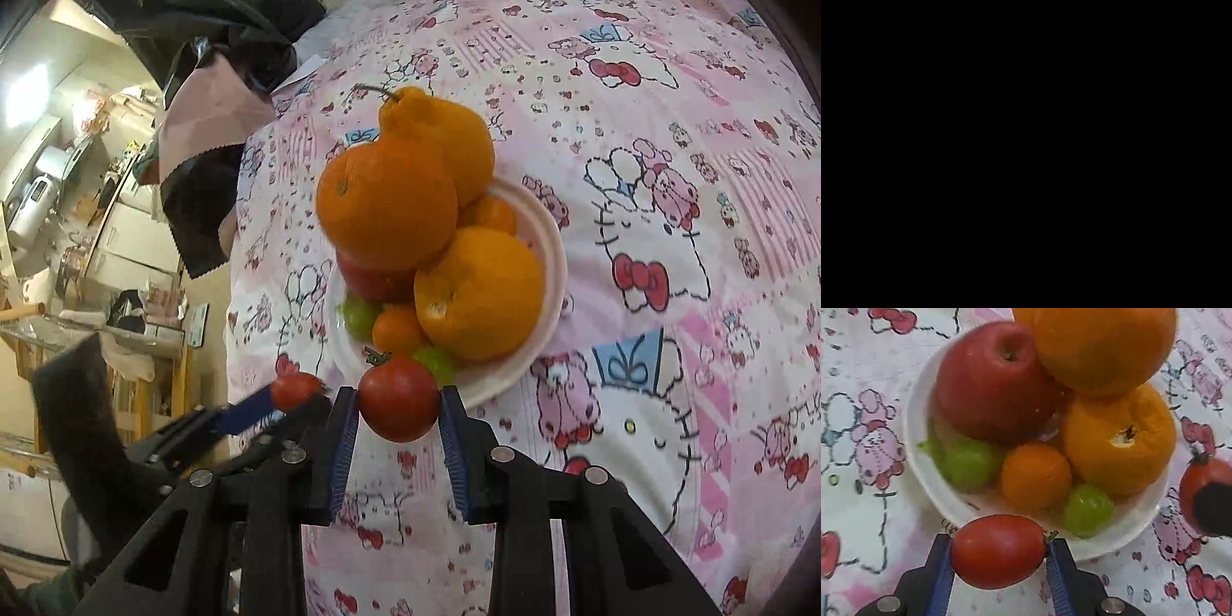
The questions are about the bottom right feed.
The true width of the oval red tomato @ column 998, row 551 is 35 millimetres.
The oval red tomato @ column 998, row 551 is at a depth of 105 millimetres.
